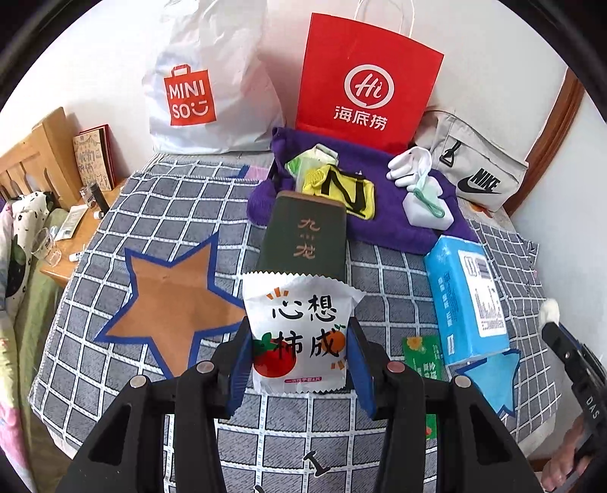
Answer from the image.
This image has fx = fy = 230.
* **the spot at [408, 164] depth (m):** 0.353
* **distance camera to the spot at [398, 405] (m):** 0.057
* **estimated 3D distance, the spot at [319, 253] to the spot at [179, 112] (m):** 0.308
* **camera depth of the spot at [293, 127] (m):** 0.408
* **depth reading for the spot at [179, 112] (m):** 0.269
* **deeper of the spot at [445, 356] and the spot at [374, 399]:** spot at [445, 356]
